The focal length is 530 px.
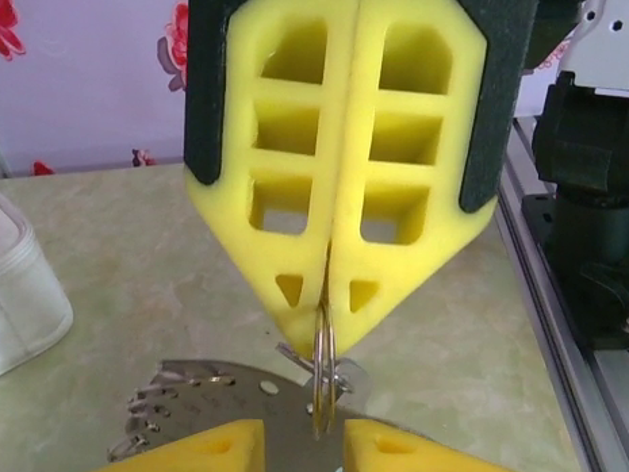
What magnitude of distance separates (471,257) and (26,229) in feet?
1.228

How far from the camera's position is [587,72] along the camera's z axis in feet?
1.131

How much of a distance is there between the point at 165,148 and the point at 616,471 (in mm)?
678

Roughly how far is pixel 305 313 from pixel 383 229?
0.022 meters

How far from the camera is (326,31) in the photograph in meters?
0.083

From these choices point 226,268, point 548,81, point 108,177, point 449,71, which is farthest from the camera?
point 108,177

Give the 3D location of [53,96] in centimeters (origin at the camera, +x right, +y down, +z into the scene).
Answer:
(-37.8, -20.2, 75.6)

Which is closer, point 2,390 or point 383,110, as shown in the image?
point 383,110

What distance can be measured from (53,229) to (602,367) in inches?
22.51

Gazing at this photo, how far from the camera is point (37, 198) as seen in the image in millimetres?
698

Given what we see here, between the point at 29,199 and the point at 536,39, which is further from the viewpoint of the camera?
the point at 29,199

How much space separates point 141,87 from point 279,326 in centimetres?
72.2

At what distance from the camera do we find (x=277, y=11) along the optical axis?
0.268ft

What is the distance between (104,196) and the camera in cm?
67.4

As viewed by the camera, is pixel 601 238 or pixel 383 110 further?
pixel 601 238

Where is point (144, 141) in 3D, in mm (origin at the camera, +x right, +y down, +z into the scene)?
(-253, -140, 781)

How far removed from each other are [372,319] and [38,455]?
1.128 ft

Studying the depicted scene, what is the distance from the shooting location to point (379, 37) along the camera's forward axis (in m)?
0.082

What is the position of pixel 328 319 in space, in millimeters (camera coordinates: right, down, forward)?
(2, 15, 92)

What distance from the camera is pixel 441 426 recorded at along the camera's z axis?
32.6 cm

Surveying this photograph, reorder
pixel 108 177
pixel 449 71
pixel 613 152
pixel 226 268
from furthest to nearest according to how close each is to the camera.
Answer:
pixel 108 177
pixel 226 268
pixel 613 152
pixel 449 71

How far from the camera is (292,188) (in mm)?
92

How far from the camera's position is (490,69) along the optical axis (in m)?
0.083
